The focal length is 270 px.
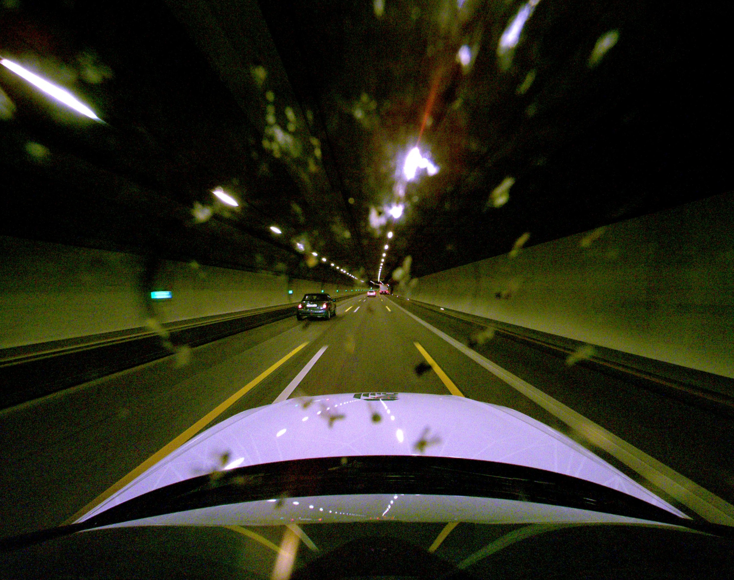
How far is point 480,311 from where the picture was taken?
14.4 m

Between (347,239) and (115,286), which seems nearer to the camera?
(115,286)

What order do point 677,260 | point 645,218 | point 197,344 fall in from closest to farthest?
1. point 677,260
2. point 645,218
3. point 197,344

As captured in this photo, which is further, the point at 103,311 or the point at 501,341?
the point at 103,311

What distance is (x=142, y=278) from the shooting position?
11764mm

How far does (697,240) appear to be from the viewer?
4968 millimetres

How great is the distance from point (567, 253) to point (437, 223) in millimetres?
7627

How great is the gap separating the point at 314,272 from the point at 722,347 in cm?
4006

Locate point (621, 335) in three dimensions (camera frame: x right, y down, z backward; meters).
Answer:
(5.69, 1.06, -6.27)

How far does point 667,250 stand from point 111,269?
1643cm

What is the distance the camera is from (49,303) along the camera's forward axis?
8387mm

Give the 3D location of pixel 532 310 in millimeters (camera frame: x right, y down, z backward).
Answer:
(5816, 808, -9983)

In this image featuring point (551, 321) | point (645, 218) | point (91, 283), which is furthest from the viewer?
point (91, 283)

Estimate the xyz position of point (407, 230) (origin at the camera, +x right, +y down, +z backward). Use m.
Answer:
(2.21, -3.58, -17.11)

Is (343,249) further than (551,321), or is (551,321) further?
(343,249)

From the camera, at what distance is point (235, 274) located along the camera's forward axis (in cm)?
1950

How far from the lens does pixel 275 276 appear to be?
1074 inches

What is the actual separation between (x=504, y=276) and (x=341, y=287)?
68593 millimetres

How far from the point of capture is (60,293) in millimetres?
8708

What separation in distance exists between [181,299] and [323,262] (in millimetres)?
20598

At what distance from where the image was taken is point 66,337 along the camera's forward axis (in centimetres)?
863

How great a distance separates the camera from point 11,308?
295 inches

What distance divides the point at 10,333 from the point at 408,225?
604 inches
